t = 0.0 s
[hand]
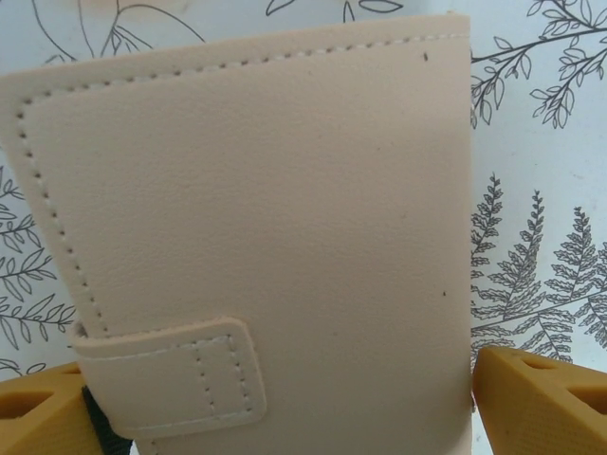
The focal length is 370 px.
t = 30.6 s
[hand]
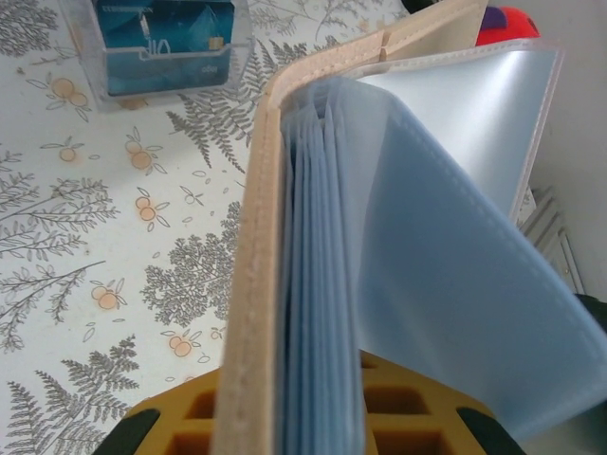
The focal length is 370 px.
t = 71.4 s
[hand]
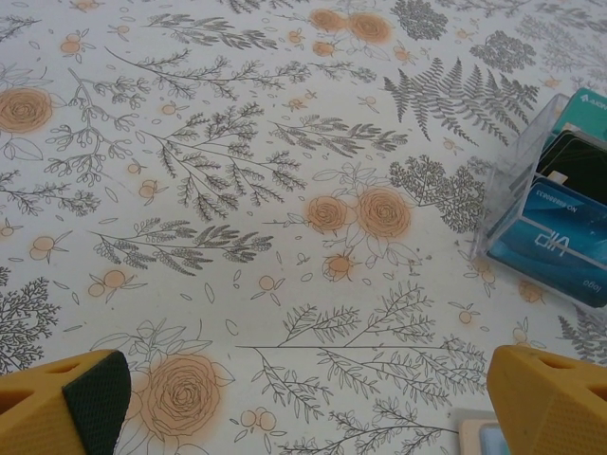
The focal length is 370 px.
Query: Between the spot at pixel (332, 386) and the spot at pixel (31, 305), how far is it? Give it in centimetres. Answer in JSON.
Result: {"estimate_cm": 18}
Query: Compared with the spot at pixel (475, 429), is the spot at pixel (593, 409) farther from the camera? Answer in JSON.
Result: {"estimate": false}
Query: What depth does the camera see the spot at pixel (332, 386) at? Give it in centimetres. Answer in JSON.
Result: {"estimate_cm": 22}
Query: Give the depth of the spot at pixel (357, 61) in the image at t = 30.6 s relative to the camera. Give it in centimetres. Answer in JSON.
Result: {"estimate_cm": 9}
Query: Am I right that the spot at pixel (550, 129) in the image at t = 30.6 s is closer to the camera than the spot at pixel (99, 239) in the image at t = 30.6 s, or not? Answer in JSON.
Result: {"estimate": false}
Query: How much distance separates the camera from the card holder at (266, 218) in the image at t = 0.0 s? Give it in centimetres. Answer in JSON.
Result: {"estimate_cm": 6}
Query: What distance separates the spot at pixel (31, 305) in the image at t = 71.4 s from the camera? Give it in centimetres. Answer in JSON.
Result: {"estimate_cm": 21}
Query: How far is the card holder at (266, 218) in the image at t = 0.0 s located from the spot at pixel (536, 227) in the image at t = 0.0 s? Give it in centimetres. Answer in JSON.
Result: {"estimate_cm": 7}
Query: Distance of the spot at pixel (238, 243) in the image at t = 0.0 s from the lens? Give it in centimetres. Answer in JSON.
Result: {"estimate_cm": 6}
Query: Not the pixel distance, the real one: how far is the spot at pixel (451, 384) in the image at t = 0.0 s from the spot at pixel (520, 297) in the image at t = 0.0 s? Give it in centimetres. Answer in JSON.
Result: {"estimate_cm": 4}
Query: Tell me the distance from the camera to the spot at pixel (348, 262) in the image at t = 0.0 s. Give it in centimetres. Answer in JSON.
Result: {"estimate_cm": 7}
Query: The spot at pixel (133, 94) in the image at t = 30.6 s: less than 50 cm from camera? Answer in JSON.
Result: {"estimate": true}
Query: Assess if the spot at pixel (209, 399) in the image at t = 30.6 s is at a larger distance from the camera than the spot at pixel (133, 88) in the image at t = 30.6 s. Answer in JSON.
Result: {"estimate": false}
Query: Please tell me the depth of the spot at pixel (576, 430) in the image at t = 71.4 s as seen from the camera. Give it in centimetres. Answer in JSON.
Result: {"estimate_cm": 6}
